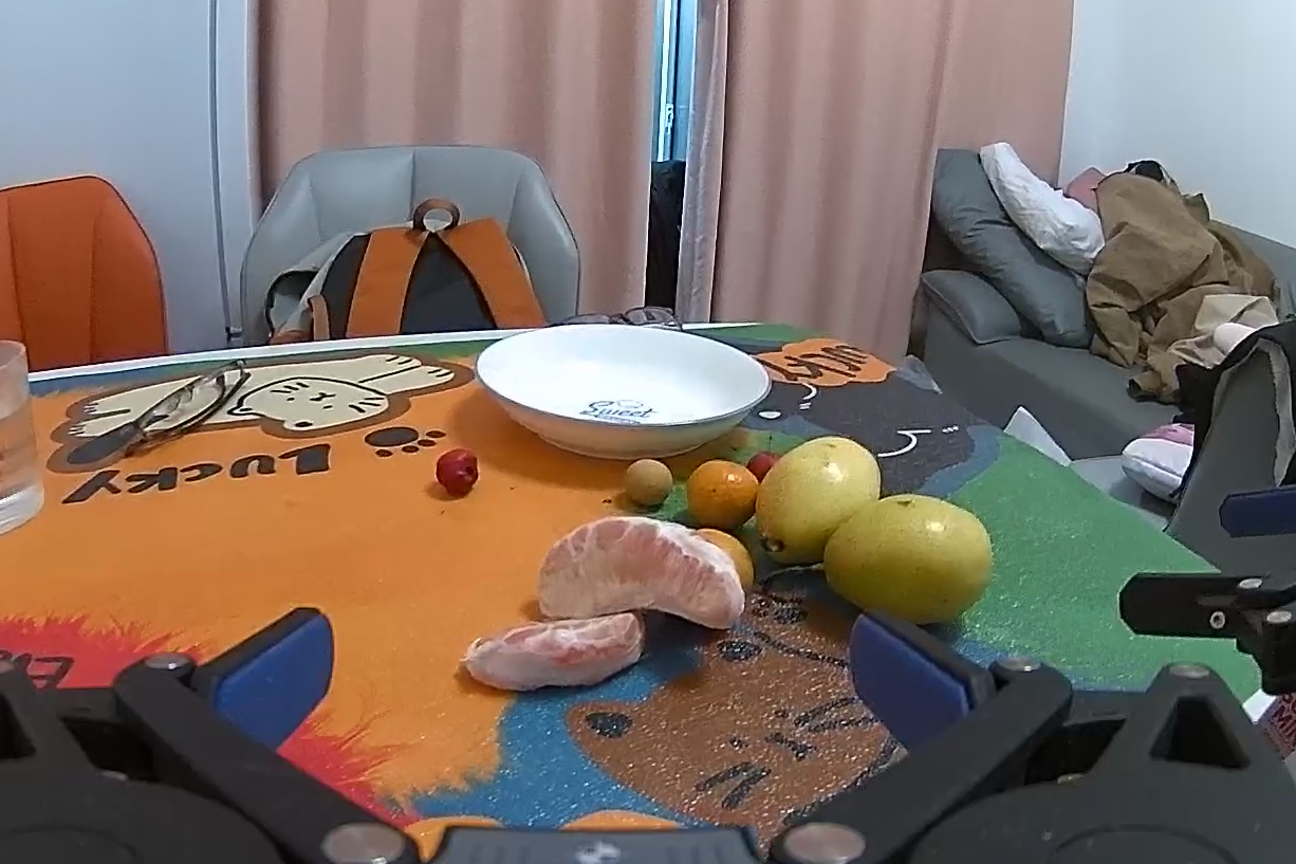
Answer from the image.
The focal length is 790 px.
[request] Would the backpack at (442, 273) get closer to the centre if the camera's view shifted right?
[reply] no
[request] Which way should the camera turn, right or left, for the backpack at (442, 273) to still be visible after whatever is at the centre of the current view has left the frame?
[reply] left
